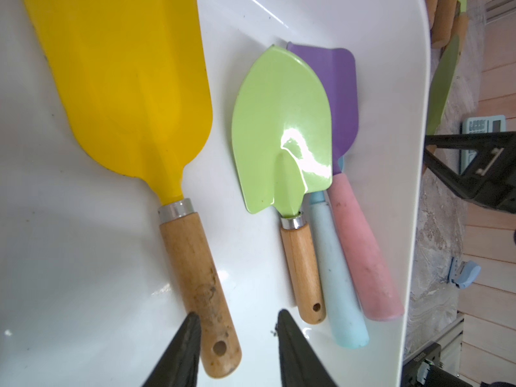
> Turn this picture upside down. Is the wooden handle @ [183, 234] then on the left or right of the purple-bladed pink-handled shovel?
right
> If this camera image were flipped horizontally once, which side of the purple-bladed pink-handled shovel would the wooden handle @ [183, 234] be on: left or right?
right
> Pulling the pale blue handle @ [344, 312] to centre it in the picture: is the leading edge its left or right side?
left
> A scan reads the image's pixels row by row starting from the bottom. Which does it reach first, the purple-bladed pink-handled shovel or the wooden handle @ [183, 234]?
the wooden handle
